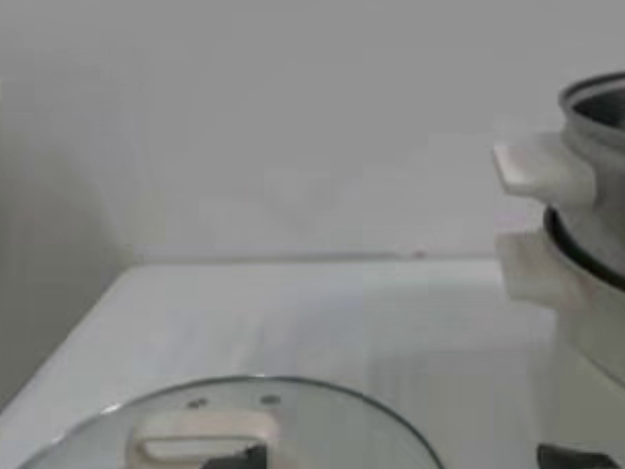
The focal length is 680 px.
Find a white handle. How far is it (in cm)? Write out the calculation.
Position in the image: (548, 177)
Endpoints: (498, 171), (593, 171)
Size in the image = 593 − 498 = 95 px
Real size ≈ 4.7 cm
Distance = focal length × real size ÷ size in the image = 680 × 4.7 ÷ 95 = 33.6 cm
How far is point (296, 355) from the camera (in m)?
0.564
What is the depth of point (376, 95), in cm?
66.0
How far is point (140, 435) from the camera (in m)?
0.368
